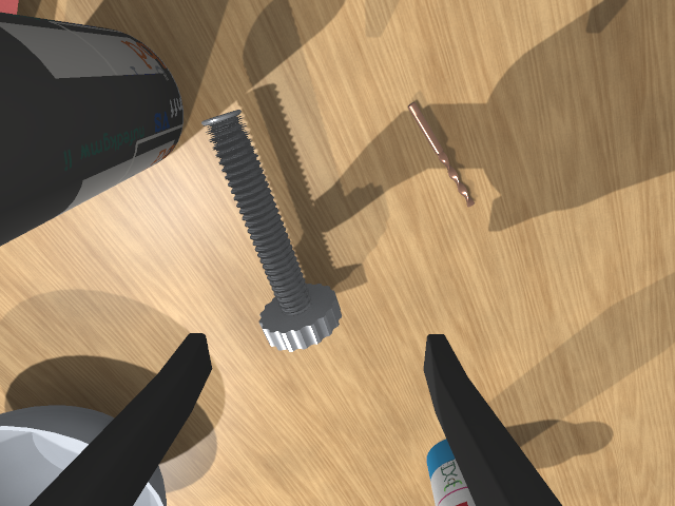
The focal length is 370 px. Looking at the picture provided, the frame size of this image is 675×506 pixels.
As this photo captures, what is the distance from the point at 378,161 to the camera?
0.165 m

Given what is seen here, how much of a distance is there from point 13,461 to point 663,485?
1.466 feet

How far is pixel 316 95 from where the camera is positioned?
6.03 inches

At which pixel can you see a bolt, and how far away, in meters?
(272, 245), 0.157 meters

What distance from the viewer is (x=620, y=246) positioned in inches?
7.14

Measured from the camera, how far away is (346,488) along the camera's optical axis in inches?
10.76

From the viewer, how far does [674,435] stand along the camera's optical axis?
0.793 ft

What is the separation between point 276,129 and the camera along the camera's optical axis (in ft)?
0.523

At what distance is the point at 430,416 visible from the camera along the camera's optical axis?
0.238 metres

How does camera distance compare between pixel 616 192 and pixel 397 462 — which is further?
pixel 397 462

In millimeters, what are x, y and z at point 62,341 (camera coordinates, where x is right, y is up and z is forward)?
(-158, -51, 215)

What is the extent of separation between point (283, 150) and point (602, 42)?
0.433 ft

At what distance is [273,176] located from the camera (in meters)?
0.169

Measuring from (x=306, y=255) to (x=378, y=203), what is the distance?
44 millimetres

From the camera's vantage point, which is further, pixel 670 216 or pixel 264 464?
pixel 264 464

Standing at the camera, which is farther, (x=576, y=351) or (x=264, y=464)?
(x=264, y=464)

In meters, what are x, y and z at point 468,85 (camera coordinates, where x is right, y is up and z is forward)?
(0.053, 0.068, 0.151)

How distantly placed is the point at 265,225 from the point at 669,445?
0.982 ft

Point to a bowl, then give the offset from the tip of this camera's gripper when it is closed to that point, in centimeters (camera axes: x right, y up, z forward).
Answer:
[52,454], offset (-18.8, -10.5, 13.1)
